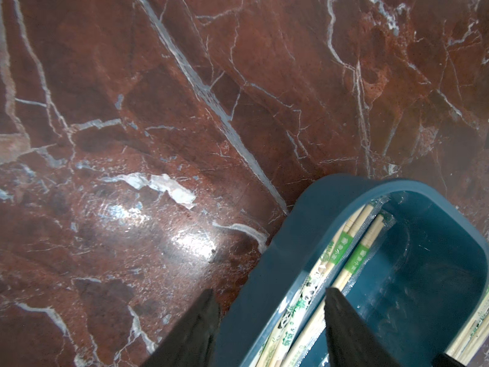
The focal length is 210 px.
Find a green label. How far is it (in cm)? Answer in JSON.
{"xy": [343, 242], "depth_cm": 17.1}
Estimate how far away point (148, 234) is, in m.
0.142
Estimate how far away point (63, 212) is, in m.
0.125
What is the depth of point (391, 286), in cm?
20.7
